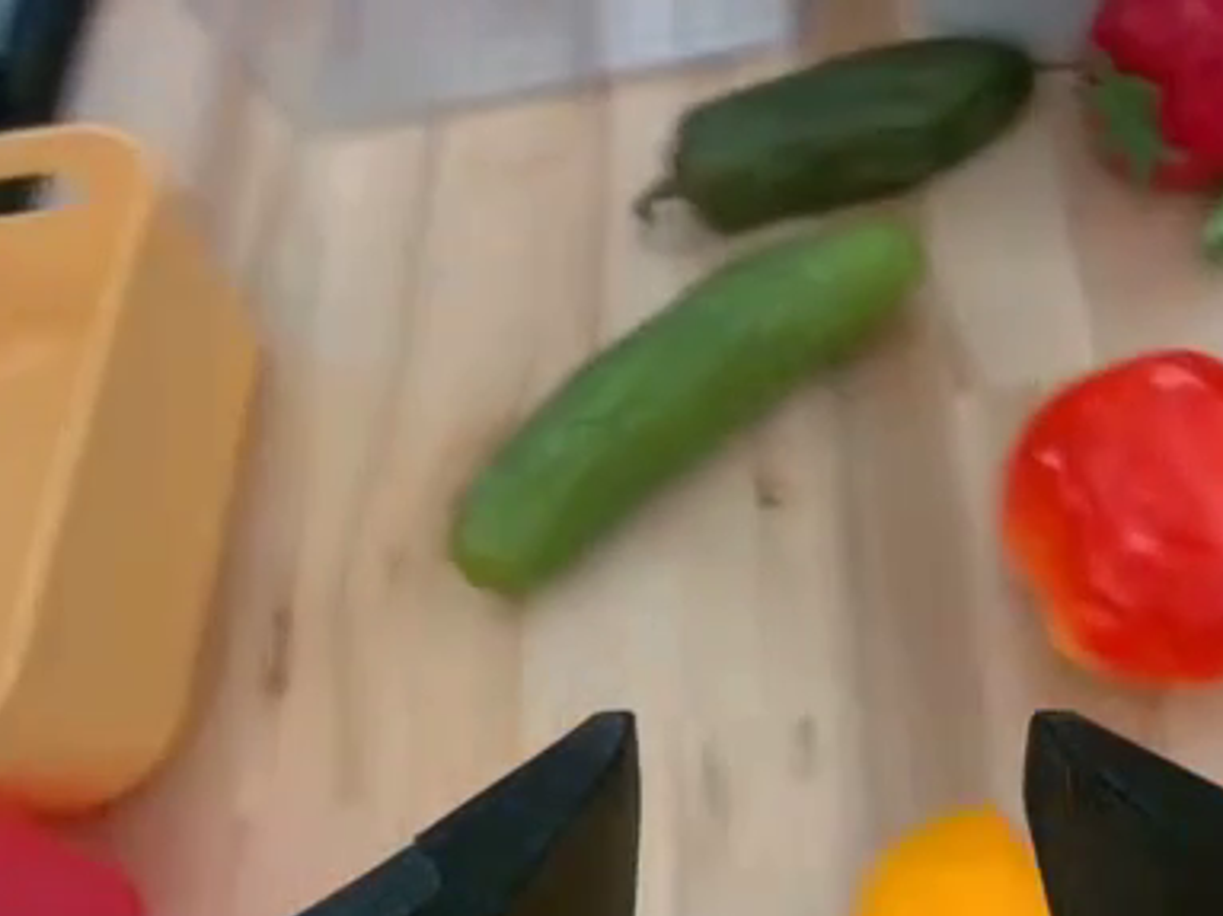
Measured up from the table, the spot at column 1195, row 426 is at 5.8 cm.
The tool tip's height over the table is 16.4 cm.
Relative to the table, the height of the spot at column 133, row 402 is 6.6 cm.
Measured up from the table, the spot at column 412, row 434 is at 0.0 cm.
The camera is 27.3 cm above the table.
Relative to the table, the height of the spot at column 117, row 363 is 7.6 cm.
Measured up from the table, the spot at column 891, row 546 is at 0.0 cm.
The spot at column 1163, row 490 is 5.8 cm above the table.
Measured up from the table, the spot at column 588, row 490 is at 2.8 cm.
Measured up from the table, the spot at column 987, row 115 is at 1.6 cm.
